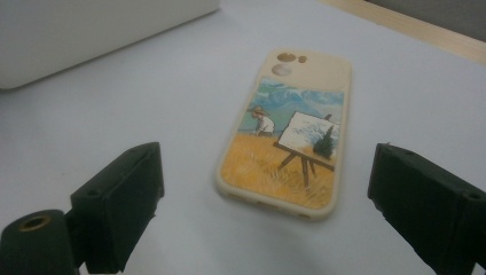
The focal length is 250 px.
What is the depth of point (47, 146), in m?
0.195
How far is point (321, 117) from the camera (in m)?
0.192
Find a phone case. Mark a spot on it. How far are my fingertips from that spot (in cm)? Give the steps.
Where the fingertips would meet: pixel (262, 152), depth ≈ 11.2 cm
Phone case: pixel (279, 170), depth ≈ 16.3 cm
Forward = object depth − fingertip depth = 16.3 − 11.2 = 5.1 cm
Right of the fingertips ≈ 1.5 cm
Down from the fingertips ≈ 1.5 cm
Distance = √(forward² + right² + down²) = √(5.1² + 1.5² + 1.5²) = 5.5 cm
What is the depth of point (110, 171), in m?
0.073
